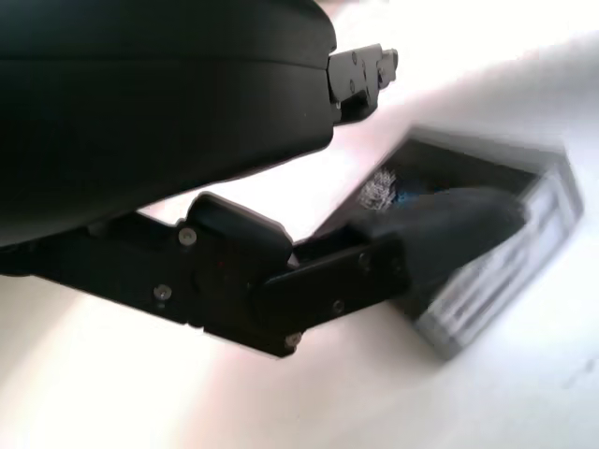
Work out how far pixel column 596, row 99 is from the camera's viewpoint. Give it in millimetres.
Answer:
206 millimetres
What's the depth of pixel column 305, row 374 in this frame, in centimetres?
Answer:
19.6 centimetres
